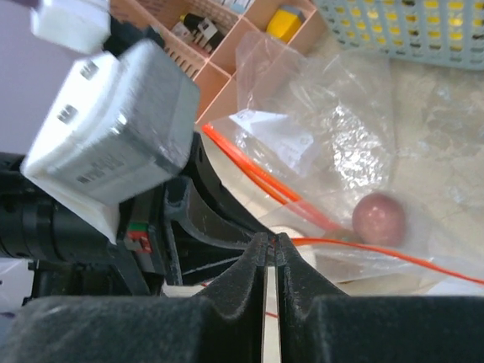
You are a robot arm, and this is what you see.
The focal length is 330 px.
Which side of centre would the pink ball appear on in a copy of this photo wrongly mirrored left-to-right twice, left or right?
Right
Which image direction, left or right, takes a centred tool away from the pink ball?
Left
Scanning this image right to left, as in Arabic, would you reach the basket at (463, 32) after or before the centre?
Before
